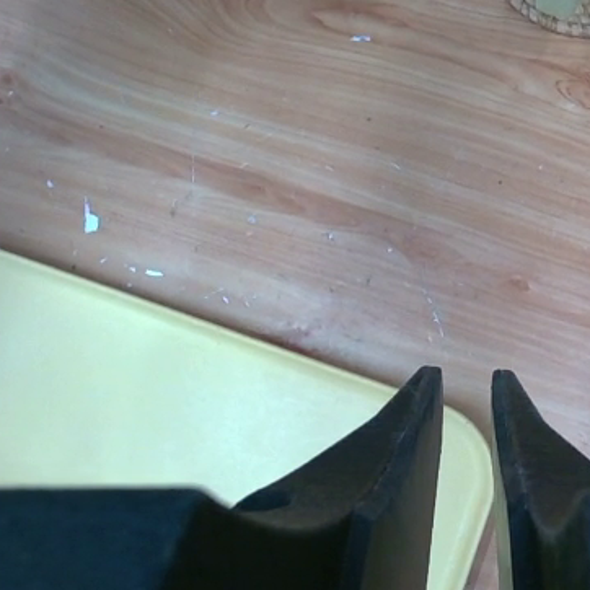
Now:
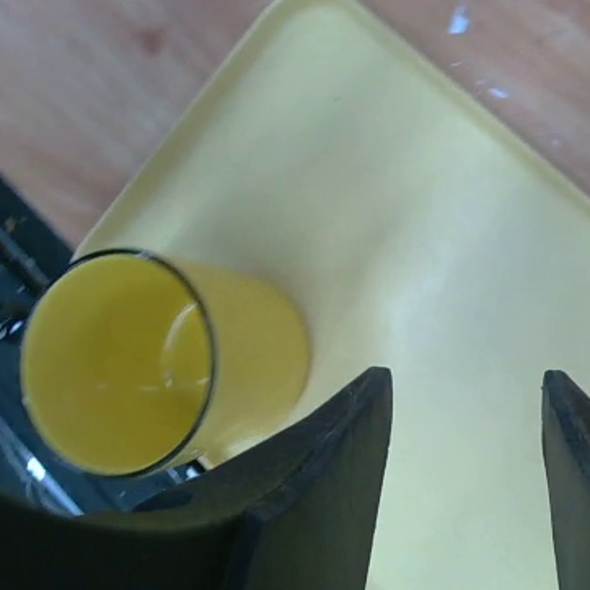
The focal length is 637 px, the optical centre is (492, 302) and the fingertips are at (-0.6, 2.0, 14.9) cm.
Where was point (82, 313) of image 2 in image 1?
out of view
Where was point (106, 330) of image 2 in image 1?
out of view
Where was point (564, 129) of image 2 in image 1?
[227, 284]
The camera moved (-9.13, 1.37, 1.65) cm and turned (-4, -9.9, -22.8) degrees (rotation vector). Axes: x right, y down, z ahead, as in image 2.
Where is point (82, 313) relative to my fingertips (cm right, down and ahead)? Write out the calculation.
Same point in image 1: out of view, so can't triangulate
Estimated depth ≈ 26.5 cm
Right of the camera ≈ -17.3 cm
Down from the camera ≈ 0.5 cm
Offset = (right, down, depth) − fingertips = (-17.3, 0.5, 26.5) − (-0.6, 2.0, 14.9) = (-16.7, -1.5, 11.6) cm
If I closed now, would that point be between the fingertips? no
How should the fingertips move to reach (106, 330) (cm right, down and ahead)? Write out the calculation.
Same point in image 1: out of view, so can't triangulate
Estimated depth ≈ 28.0 cm
Right of the camera ≈ -17.2 cm
Down from the camera ≈ 1.2 cm
Offset = (right, down, depth) − fingertips = (-17.2, 1.2, 28.0) − (-0.6, 2.0, 14.9) = (-16.6, -0.8, 13.1) cm
If I closed now, would that point be between the fingertips? no
